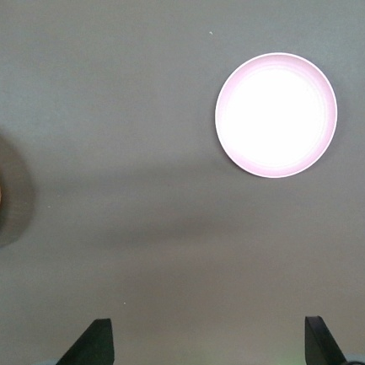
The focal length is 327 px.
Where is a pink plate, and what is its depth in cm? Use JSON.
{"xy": [276, 115], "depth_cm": 53.7}
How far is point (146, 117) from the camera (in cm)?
55.4
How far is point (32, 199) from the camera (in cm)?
59.9
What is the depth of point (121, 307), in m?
0.649
